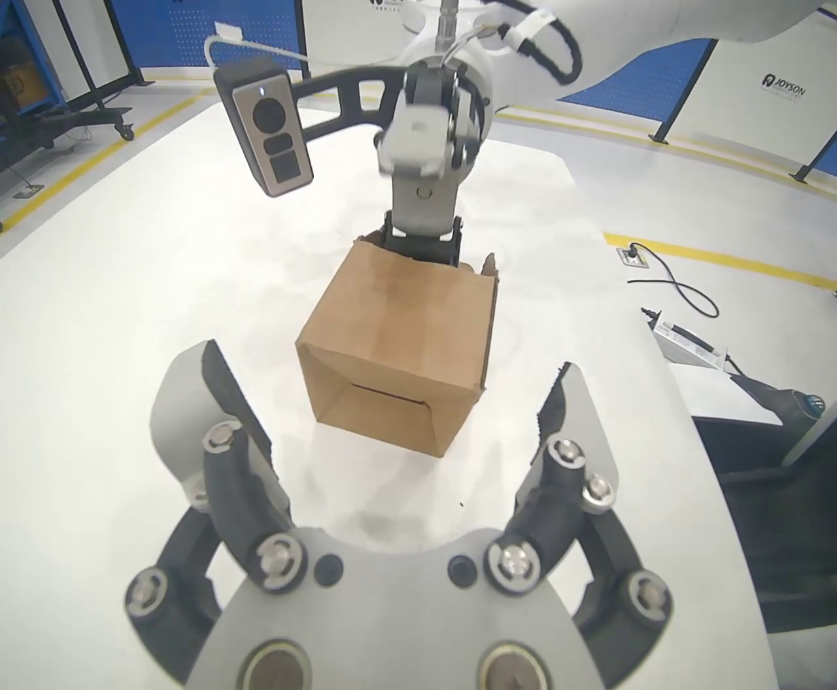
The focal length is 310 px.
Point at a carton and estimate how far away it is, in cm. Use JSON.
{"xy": [399, 325], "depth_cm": 14.4}
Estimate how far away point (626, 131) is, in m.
2.519
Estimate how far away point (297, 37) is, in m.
2.152
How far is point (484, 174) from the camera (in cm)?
43.0
